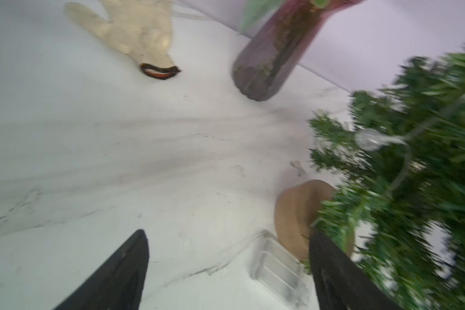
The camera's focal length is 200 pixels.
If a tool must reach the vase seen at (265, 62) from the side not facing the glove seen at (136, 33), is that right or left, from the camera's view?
right
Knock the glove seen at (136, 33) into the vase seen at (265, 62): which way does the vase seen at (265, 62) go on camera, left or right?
right
